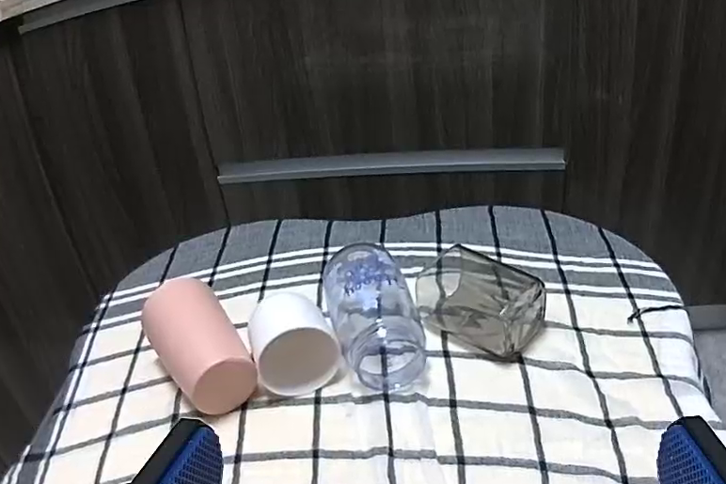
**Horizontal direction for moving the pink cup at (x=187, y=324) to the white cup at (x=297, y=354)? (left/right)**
Right

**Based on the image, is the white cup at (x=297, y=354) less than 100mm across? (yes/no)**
Yes

